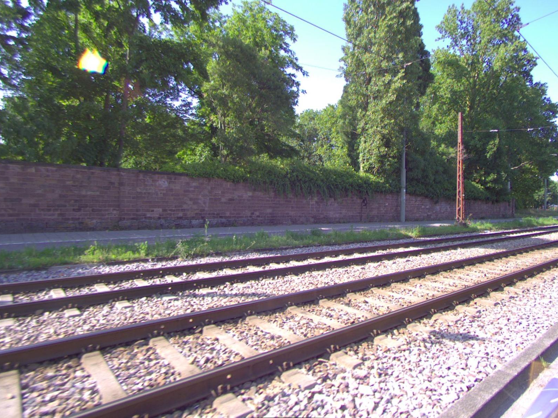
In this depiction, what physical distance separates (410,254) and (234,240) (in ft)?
17.0

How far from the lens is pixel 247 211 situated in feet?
56.7

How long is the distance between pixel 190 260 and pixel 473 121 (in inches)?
1728

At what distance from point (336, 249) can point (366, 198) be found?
12536mm

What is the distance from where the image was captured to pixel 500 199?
3757cm

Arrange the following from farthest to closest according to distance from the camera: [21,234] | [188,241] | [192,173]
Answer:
[192,173]
[21,234]
[188,241]

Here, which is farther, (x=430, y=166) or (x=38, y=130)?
(x=430, y=166)

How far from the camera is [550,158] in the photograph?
42.6m

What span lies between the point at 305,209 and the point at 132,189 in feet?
30.9

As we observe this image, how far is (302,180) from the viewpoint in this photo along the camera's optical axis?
19.0m

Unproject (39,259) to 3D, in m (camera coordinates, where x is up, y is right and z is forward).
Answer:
(-1.03, -5.08, 7.49)

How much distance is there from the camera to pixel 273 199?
18.3 m

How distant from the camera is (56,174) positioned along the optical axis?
12271 mm

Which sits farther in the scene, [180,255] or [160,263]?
[180,255]

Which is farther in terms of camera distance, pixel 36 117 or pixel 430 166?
pixel 430 166

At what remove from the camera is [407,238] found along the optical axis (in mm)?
15439

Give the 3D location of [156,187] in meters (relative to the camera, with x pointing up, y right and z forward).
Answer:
(0.84, -5.06, 14.44)

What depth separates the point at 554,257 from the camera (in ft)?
33.0

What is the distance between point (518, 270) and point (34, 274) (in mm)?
10276

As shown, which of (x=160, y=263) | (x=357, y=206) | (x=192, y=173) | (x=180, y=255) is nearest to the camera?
(x=160, y=263)

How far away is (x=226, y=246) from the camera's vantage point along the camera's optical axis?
32.8 feet

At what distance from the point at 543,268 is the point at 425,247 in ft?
14.2

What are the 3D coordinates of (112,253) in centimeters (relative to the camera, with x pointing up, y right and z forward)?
(-102, -399, 844)
